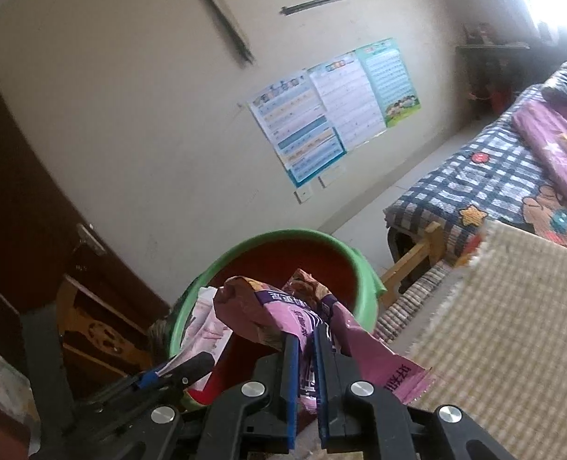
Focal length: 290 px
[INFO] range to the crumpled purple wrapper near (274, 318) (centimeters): 11.5
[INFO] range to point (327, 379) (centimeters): 7.7
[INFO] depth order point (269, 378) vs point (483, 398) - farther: point (483, 398)
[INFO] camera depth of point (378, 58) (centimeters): 155.7
